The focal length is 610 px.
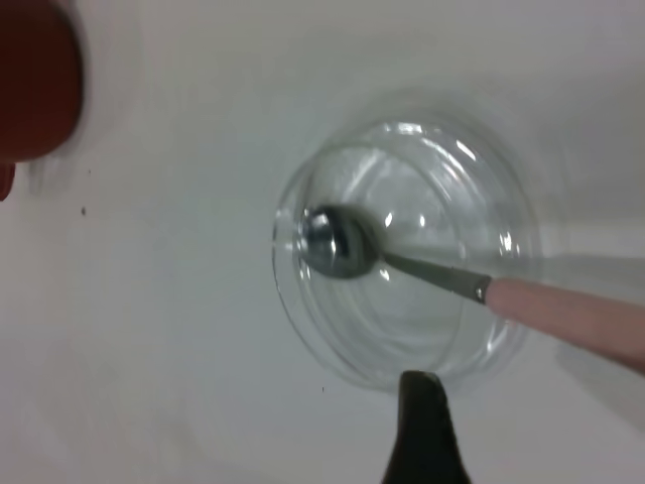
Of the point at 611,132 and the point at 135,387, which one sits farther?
the point at 135,387

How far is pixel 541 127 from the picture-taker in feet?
0.541

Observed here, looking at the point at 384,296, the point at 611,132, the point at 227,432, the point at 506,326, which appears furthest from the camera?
the point at 227,432

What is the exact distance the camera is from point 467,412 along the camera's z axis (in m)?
0.194

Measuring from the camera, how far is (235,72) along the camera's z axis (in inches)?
9.55

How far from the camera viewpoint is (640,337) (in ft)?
0.440

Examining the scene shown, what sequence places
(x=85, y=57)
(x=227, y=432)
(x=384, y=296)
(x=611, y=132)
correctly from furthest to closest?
(x=85, y=57) → (x=227, y=432) → (x=384, y=296) → (x=611, y=132)

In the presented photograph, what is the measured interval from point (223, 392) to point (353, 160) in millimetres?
130

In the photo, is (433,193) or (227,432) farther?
(227,432)

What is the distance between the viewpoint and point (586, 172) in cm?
15.9

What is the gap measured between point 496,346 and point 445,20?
9.7 centimetres

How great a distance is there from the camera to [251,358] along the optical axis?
10.29 inches

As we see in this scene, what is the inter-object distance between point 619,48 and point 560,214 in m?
0.043

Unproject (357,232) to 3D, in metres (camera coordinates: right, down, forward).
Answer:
(0.014, -0.005, 0.209)

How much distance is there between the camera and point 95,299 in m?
0.348

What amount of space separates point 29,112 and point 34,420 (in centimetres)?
23.5

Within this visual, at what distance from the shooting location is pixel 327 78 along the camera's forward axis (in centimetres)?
21.2

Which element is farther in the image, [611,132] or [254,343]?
[254,343]

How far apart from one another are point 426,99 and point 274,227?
82mm

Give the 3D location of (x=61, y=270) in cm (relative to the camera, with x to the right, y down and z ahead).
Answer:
(-15.3, 1.4, 37.1)

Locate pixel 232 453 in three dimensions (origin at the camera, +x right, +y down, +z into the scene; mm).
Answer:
(-38, 93, 279)

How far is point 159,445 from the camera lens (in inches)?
12.64

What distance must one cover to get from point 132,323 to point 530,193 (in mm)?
226
